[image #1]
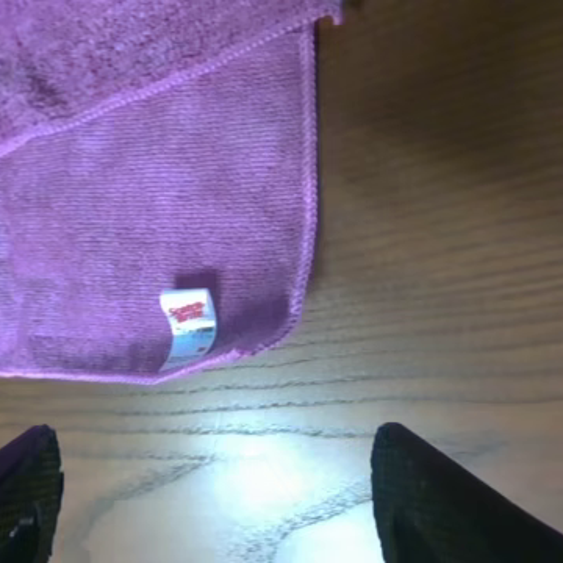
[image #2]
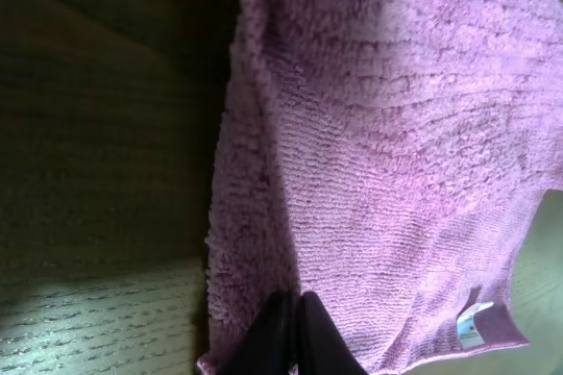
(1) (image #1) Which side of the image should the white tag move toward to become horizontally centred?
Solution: Right
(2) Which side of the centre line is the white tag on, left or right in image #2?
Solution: Right
